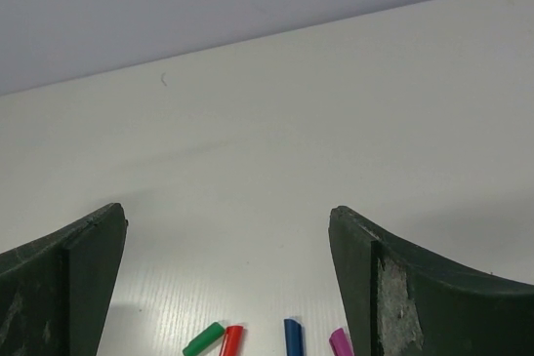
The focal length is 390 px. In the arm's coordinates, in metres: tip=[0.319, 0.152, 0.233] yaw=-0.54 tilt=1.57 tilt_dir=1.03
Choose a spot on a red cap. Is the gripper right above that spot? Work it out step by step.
Red cap: pixel (230, 344)
Where the gripper would land: (322, 351)
Gap right in the image ≈ -0.076 m
Gap up in the image ≈ 0.008 m
Image right, in the arm's axes = (cos(yaw), sin(yaw)) = (cos(-0.54), sin(-0.54)) = (0.858, -0.514)
Image up, in the arm's axes = (-sin(yaw), cos(yaw)) = (0.514, 0.858)
Move = gap right · image right + gap up · image up = -0.076 · (0.858, -0.514) + 0.008 · (0.514, 0.858) = (-0.061, 0.046) m
Target = tip + move = (0.319, 0.152) + (-0.061, 0.046) = (0.258, 0.198) m
Length of the move = √((-0.061)² + 0.046²) = 0.076 m
Lined up (within 0.02 m)? 0.076 ≥ 0.02, so no
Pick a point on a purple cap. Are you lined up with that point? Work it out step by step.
Purple cap: pixel (339, 342)
Where the gripper would land: (322, 351)
Gap right in the image ≈ 0.015 m
Gap up in the image ≈ 0.003 m
Image right, in the arm's axes = (cos(yaw), sin(yaw)) = (cos(-0.54), sin(-0.54)) = (0.858, -0.514)
Image up, in the arm's axes = (-sin(yaw), cos(yaw)) = (0.514, 0.858)
Move = gap right · image right + gap up · image up = 0.015 · (0.858, -0.514) + 0.003 · (0.514, 0.858) = (0.014, -0.005) m
Target = tip + move = (0.319, 0.152) + (0.014, -0.005) = (0.333, 0.147) m
Length of the move = √(0.014² + (-0.005)²) = 0.015 m
Lined up (within 0.02 m)? 0.015 < 0.02, so yes
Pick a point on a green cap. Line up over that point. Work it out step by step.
Green cap: pixel (216, 330)
Where the gripper would land: (322, 351)
Gap right in the image ≈ -0.090 m
Gap up in the image ≈ 0.022 m
Image right, in the arm's axes = (cos(yaw), sin(yaw)) = (cos(-0.54), sin(-0.54)) = (0.858, -0.514)
Image up, in the arm's axes = (-sin(yaw), cos(yaw)) = (0.514, 0.858)
Move = gap right · image right + gap up · image up = -0.090 · (0.858, -0.514) + 0.022 · (0.514, 0.858) = (-0.066, 0.065) m
Target = tip + move = (0.319, 0.152) + (-0.066, 0.065) = (0.253, 0.217) m
Length of the move = √((-0.066)² + 0.065²) = 0.093 m
Lined up to begin with (within 0.02 m)? 0.093 ≥ 0.02, so no
